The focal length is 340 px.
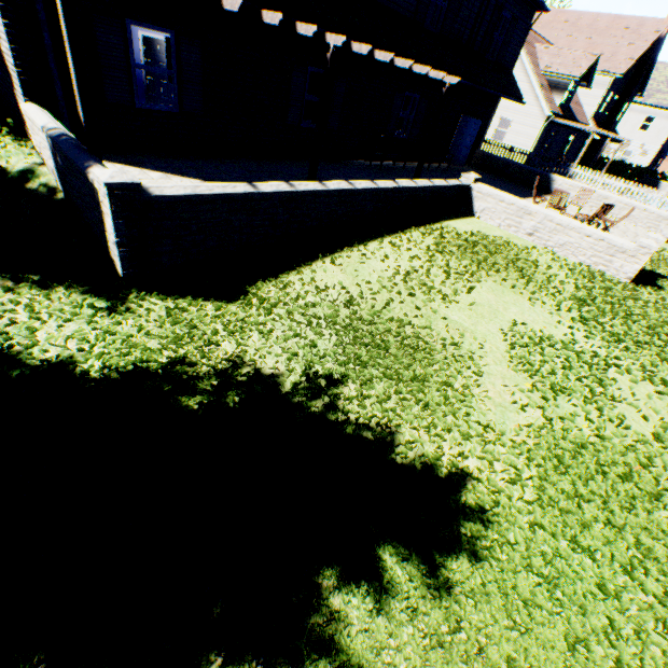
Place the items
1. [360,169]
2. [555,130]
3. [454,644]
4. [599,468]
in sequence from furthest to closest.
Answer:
1. [555,130]
2. [360,169]
3. [599,468]
4. [454,644]

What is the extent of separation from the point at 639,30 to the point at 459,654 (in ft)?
146

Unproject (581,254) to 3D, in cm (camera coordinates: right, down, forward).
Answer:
(667, -214, 932)

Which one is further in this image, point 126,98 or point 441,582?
point 126,98

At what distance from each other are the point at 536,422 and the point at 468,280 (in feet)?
11.5

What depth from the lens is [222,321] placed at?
5.14 meters

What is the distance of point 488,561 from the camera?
318cm

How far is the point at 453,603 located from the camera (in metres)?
2.88

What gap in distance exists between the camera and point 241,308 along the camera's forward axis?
17.6ft

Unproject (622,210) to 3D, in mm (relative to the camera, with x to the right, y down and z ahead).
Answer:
(13308, -5695, 15982)

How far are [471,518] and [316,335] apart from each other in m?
3.04

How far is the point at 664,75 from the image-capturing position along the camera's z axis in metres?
40.1

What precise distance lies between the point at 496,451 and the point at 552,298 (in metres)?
4.53

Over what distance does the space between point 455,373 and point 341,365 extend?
5.46 ft

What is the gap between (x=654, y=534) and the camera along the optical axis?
3.54 metres

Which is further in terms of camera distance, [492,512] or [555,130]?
[555,130]

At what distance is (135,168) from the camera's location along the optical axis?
306 inches

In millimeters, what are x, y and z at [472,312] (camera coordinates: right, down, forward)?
(2527, -384, 6294)

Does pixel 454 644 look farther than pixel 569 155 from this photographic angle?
No

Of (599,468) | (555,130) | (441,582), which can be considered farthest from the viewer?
(555,130)

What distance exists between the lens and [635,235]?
13.9m

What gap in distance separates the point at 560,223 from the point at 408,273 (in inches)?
222

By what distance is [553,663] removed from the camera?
2675 millimetres
